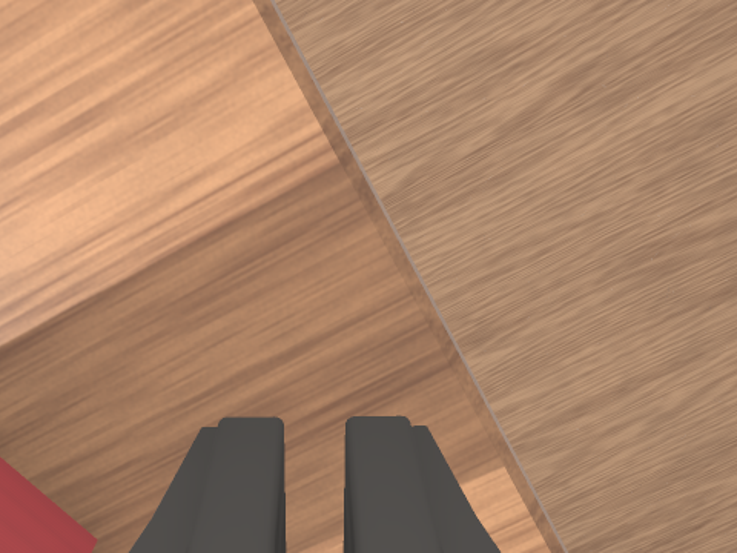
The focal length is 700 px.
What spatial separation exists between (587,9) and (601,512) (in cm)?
66.5

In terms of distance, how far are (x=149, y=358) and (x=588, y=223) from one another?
83.5cm

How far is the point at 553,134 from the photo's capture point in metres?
0.843

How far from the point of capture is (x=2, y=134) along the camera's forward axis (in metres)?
0.093

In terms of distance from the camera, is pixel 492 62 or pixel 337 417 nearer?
pixel 337 417

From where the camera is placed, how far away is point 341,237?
10.0 cm

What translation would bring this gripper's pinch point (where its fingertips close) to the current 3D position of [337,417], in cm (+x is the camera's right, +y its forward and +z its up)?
(0.1, 2.8, 0.4)

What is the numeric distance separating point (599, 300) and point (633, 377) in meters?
0.121

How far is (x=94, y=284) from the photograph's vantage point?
0.100 meters

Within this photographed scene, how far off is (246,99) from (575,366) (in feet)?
2.943

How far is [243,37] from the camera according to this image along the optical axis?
92 millimetres

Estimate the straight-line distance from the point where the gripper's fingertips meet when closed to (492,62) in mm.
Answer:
798

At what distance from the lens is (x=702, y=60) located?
829 mm

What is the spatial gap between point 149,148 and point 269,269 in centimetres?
2.4

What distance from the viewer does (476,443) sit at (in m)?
0.111

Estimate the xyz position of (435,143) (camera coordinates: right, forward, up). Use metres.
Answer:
(0.079, 0.838, 0.158)

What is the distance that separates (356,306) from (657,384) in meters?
0.937

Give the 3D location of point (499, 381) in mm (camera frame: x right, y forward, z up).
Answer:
(172, 932, -138)

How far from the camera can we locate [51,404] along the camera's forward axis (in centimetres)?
10.5

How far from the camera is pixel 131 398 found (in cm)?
10.5

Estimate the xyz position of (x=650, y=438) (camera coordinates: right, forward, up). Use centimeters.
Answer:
(38.0, 97.0, -21.9)
